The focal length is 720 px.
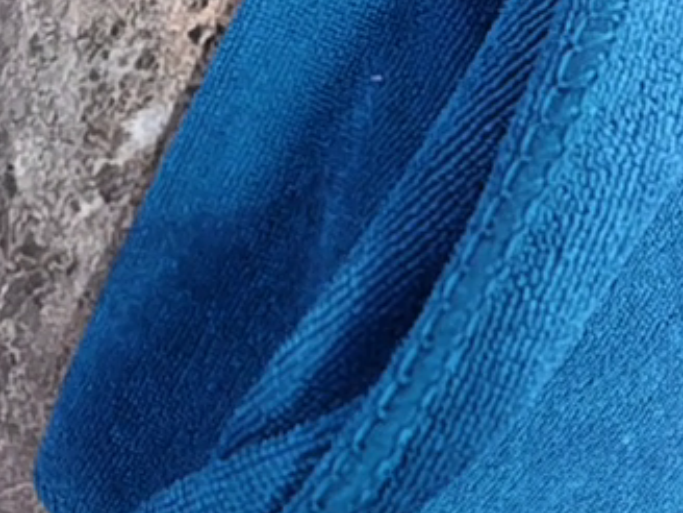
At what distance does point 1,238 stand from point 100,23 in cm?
5.1

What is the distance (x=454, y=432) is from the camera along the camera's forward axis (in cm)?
9.4

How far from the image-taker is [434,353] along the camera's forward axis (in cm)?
9.0

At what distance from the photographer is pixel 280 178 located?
126mm

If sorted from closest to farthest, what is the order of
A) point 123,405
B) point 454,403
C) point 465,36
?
point 454,403 → point 465,36 → point 123,405

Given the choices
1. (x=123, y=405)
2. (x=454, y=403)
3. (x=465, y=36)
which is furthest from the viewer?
(x=123, y=405)

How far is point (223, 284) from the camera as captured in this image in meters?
0.132

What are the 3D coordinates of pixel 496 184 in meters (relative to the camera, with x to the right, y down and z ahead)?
(0.021, -0.009, 0.094)

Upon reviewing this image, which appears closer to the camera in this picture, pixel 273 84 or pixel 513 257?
pixel 513 257

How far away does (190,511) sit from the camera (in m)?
0.091

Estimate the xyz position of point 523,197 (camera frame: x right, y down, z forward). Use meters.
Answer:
(0.024, -0.008, 0.094)

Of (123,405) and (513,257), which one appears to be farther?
(123,405)

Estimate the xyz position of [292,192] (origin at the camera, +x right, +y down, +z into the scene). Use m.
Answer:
(-0.009, -0.011, 0.127)

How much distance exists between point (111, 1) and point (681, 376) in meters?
0.134

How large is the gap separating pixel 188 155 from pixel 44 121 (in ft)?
0.110

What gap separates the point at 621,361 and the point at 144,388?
0.308 feet

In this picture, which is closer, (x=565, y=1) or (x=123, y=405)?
(x=565, y=1)

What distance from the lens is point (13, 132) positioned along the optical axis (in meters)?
0.135

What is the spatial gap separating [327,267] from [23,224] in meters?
0.066

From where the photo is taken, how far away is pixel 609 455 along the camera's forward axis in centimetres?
13.6

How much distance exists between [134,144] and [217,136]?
0.019 metres

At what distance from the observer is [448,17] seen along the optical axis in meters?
0.118

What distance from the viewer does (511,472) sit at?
0.140 m
